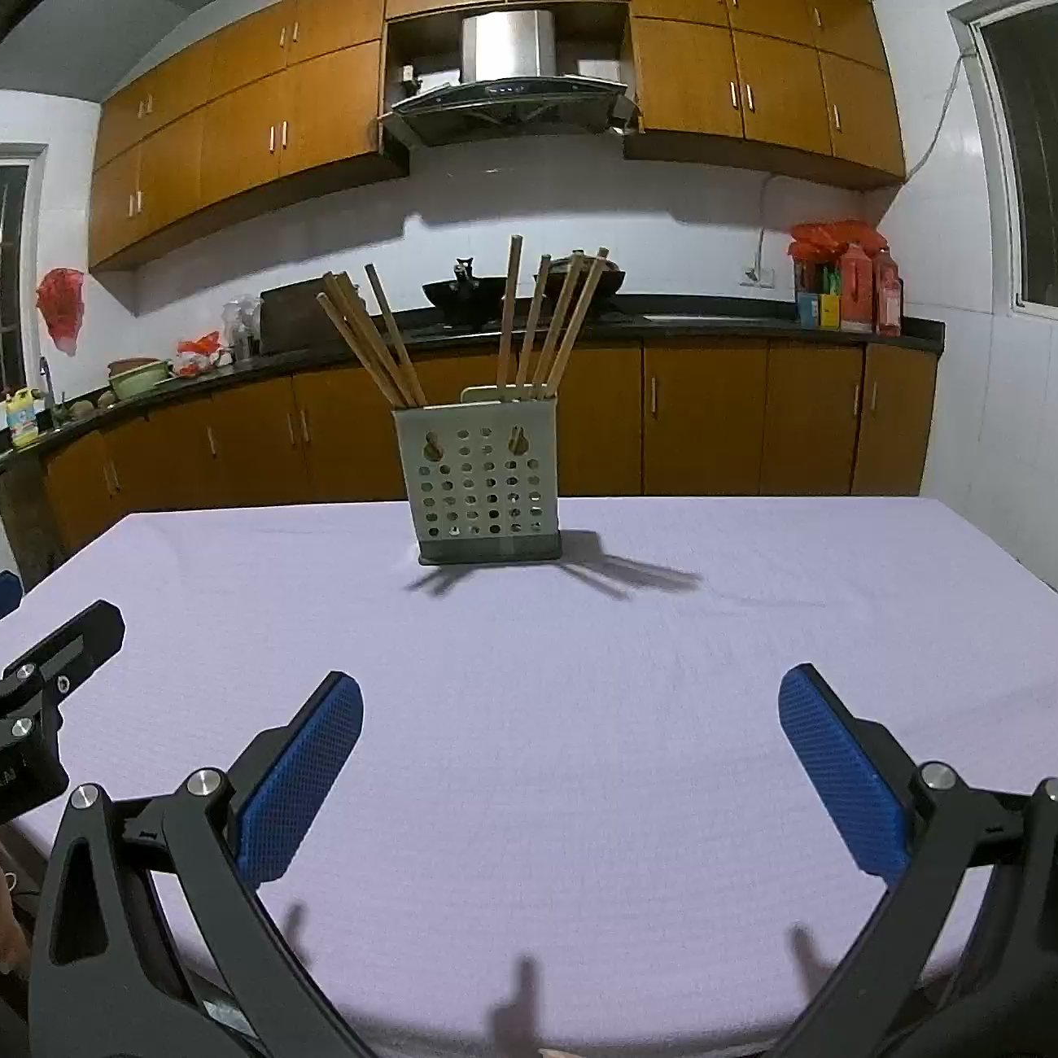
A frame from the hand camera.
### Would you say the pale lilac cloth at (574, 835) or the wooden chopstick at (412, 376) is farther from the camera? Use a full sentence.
Of the pale lilac cloth at (574, 835) and the wooden chopstick at (412, 376), the one sitting further away is the wooden chopstick.

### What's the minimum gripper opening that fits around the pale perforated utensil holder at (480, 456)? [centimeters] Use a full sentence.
Side to side, the width of the pale perforated utensil holder at (480, 456) is about 13.1 cm.

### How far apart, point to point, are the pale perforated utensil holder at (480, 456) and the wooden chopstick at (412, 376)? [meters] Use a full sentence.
From the pale perforated utensil holder at (480, 456) to the wooden chopstick at (412, 376) it is 0.087 m.

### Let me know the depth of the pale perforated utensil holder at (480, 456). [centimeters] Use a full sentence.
From the viewpoint of this photo, the pale perforated utensil holder at (480, 456) is 40.5 cm away.

